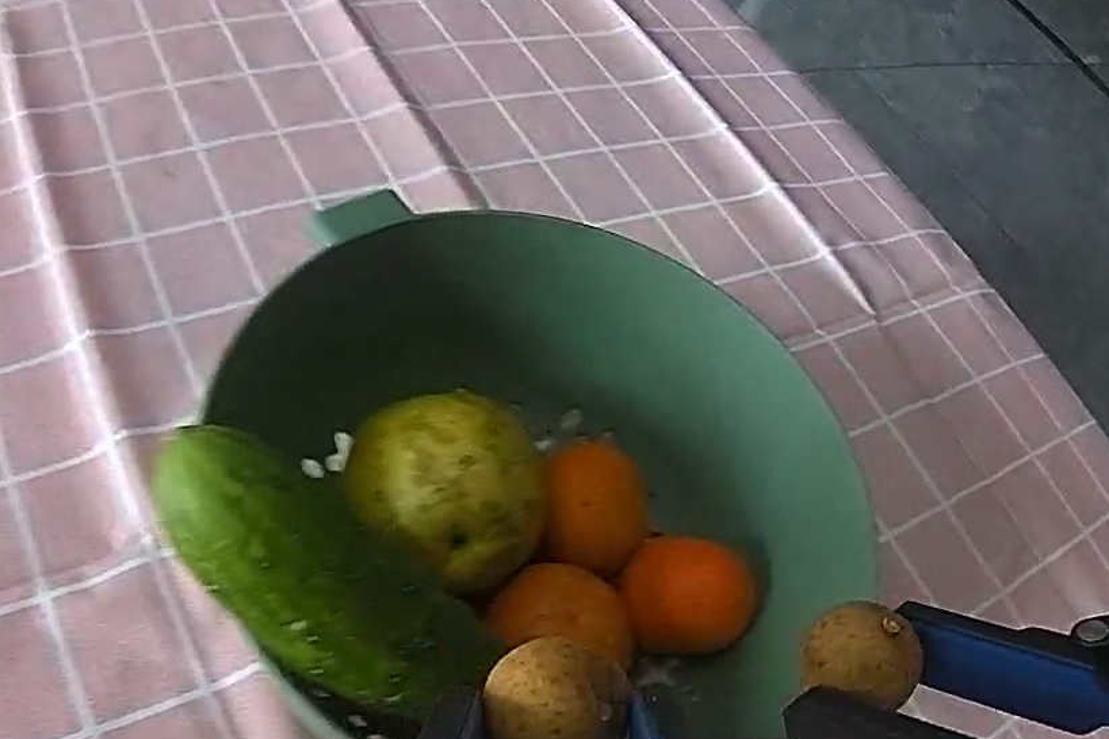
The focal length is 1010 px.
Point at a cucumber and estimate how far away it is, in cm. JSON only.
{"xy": [332, 597], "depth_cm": 20.6}
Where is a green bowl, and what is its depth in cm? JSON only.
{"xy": [573, 322], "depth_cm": 34.3}
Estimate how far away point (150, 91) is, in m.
0.408
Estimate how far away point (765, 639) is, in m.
0.312
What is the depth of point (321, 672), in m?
0.212
